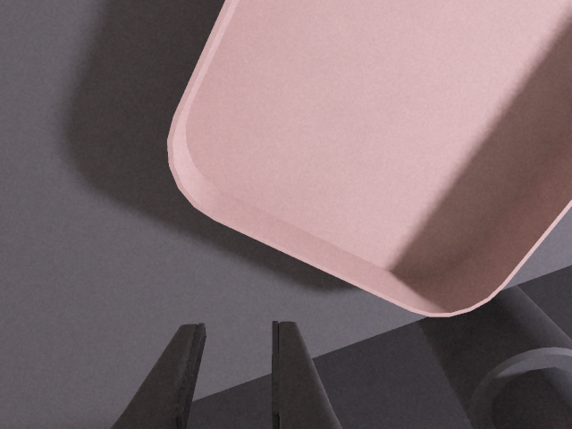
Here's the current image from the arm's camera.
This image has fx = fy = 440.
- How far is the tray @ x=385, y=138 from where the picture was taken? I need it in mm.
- Roughly 236 mm.
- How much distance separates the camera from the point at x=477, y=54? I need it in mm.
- Somewhere near 221 mm.
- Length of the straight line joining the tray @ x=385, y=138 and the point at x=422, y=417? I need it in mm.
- Roughly 526 mm in a straight line.
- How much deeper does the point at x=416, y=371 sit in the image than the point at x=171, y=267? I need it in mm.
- It's 434 mm deeper.
